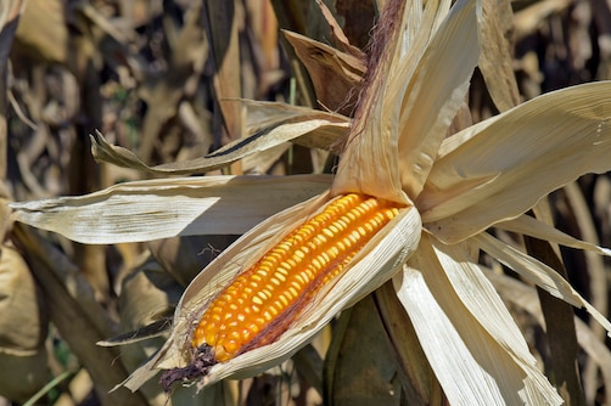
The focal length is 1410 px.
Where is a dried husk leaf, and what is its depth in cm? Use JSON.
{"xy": [164, 219], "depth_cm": 76.6}
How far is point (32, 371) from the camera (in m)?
1.068
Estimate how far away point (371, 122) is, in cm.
71.9
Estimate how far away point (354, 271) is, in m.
0.701
